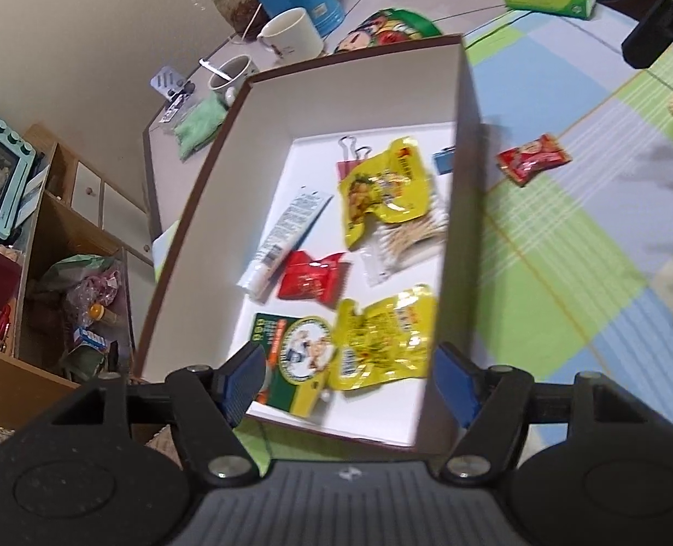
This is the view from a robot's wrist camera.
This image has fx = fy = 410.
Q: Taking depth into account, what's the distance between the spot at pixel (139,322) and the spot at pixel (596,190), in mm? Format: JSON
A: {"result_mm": 1126}
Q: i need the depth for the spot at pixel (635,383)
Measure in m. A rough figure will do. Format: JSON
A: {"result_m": 0.24}
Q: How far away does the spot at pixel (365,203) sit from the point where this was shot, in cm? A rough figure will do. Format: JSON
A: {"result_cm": 39}
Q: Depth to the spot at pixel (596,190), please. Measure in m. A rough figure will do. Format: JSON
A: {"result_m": 0.32}
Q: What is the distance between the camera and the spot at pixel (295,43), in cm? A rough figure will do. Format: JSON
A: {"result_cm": 58}
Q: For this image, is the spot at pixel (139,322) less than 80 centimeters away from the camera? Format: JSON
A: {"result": false}
